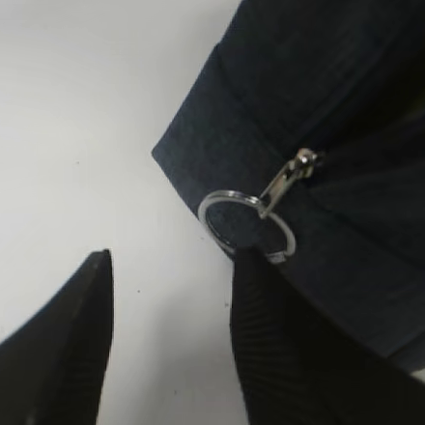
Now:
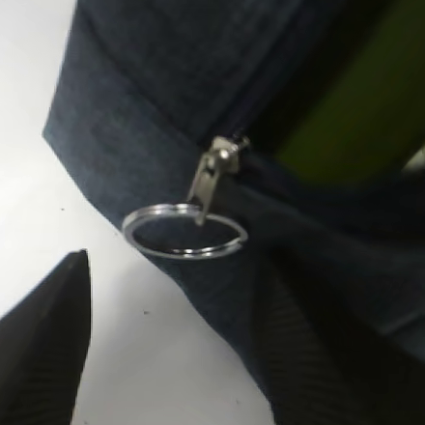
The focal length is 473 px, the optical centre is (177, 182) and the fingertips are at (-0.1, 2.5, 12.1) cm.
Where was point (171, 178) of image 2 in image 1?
[255, 184]
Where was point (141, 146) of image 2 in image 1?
[239, 158]
